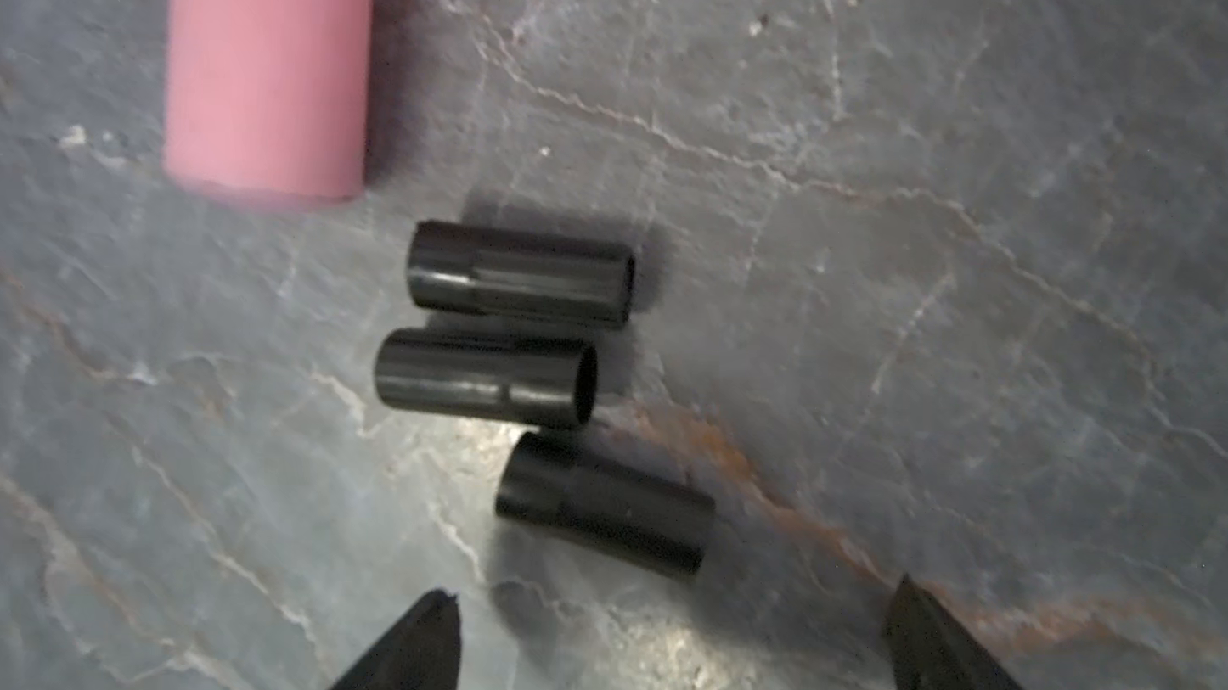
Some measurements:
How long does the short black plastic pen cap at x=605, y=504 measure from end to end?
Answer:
3.4 cm.
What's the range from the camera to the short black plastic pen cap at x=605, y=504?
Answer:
9.0 cm.
